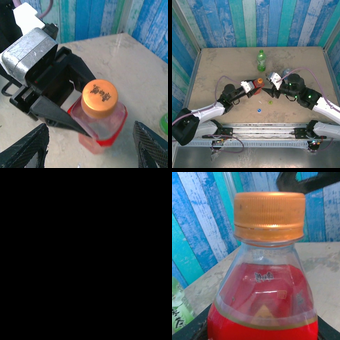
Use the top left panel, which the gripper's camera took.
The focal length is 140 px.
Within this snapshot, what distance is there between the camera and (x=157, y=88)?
513 mm

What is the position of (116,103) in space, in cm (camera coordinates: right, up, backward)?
(2.5, -1.5, -10.5)

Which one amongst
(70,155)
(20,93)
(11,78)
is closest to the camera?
(20,93)

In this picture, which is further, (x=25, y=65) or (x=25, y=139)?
(x=25, y=65)

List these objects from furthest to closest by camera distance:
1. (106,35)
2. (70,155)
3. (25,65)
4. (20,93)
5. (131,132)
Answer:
(106,35)
(131,132)
(70,155)
(20,93)
(25,65)

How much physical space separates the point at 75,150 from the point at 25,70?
0.30m

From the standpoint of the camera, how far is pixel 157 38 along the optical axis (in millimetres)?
656

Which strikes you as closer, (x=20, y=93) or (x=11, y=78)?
(x=20, y=93)

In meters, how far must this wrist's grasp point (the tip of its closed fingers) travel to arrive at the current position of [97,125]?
0.04

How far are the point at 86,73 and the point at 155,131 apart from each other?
337mm

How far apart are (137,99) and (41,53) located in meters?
0.43

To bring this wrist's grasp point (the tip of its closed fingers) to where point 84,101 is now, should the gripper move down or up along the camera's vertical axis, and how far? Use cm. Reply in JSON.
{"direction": "up", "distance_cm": 1.8}

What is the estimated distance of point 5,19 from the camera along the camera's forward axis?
164 millimetres

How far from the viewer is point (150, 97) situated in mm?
479

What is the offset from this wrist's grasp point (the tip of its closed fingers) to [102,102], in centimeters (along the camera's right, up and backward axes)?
(0.9, 1.8, -0.9)

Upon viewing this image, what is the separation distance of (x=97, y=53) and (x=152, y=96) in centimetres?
30.1

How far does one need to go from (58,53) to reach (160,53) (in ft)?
2.11

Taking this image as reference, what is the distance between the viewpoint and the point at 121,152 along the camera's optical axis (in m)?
0.35

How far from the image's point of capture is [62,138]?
0.37 meters

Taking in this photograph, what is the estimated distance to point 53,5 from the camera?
23.64 inches

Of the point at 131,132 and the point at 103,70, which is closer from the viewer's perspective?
the point at 131,132

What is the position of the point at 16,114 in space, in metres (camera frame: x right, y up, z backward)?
(-0.197, -0.089, -0.407)

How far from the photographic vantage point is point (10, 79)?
0.676 feet

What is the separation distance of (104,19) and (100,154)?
2.257 feet

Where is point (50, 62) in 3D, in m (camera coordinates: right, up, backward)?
(-0.036, 0.024, -0.151)

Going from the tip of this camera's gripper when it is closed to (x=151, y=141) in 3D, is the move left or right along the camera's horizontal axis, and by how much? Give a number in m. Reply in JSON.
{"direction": "right", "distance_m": 0.029}

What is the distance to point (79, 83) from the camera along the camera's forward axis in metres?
0.20
